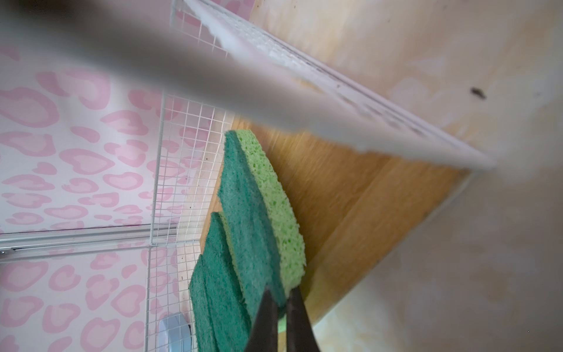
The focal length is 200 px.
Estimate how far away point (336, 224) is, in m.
0.101
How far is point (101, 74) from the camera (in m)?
0.269
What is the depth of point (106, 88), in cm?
28.6
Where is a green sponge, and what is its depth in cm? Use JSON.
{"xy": [268, 246], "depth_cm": 9.4}
